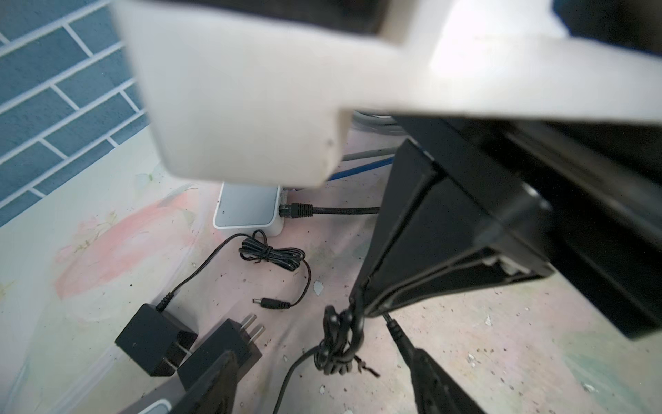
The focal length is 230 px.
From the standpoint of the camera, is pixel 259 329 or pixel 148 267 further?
pixel 148 267

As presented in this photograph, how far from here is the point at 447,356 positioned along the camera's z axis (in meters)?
0.174

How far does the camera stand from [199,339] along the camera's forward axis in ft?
0.688

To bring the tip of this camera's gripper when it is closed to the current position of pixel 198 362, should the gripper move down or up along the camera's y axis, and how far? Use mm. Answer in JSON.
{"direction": "down", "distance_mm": 45}

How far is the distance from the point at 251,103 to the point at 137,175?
408 millimetres

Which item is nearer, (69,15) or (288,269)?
(288,269)

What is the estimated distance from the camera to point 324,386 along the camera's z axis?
17.7cm

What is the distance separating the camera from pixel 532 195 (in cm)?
5.4

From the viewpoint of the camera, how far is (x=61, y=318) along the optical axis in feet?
0.799

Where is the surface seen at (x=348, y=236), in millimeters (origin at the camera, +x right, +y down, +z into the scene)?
(26, 10, 237)

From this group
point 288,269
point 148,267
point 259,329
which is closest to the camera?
point 259,329

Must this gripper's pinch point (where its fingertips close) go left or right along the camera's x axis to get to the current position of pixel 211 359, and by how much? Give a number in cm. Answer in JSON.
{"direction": "left", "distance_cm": 8.2}

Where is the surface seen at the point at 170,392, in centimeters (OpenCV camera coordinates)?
(-12.6, 12.9, 19.2)

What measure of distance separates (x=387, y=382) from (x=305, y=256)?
11.9cm

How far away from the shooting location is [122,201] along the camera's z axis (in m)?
0.317

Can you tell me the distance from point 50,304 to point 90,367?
0.104 metres

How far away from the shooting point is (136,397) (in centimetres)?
19.5

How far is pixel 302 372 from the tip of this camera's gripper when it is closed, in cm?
10.8

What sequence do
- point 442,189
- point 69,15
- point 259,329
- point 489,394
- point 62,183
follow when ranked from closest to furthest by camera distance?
point 442,189 → point 489,394 → point 259,329 → point 69,15 → point 62,183

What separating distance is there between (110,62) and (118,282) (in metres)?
0.323

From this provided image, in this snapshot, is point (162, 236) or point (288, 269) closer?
point (288, 269)

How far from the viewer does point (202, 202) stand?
0.292 metres

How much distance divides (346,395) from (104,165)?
45.7cm

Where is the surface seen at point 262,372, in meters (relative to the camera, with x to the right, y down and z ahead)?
(-0.049, 0.110, 0.189)

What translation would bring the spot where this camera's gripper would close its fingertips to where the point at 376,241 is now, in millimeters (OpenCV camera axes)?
(24, -44, 5)

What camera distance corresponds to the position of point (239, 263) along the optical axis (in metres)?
0.241

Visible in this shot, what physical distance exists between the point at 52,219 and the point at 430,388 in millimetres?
483
